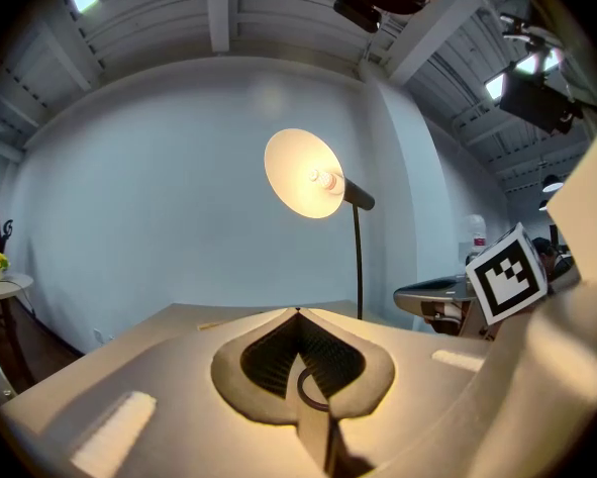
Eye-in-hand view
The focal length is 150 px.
Which of the spot at pixel (x=401, y=265) and the spot at pixel (x=159, y=225) is the camera farther from?

I think the spot at pixel (x=401, y=265).

Could you figure out which of the spot at pixel (x=367, y=177) and the spot at pixel (x=202, y=132) is farther away?

The spot at pixel (x=367, y=177) is farther.

The spot at pixel (x=187, y=107) — depth in mm?

It's about 739 mm away.

i need the depth for the spot at pixel (x=308, y=258)
(Unit: mm)

858 mm from the camera.

Looking at this photo, what's the depth of the spot at pixel (x=189, y=110) in mm?

Estimated at 743 mm.

Determine the distance from the spot at pixel (x=189, y=110) to the spot at pixel (x=202, y=132). (Unit: mm)

It comes to 286 mm.

how far between the spot at pixel (x=159, y=225) and the spot at pixel (x=367, y=177)
(Unit: mm)

1382 mm or so.

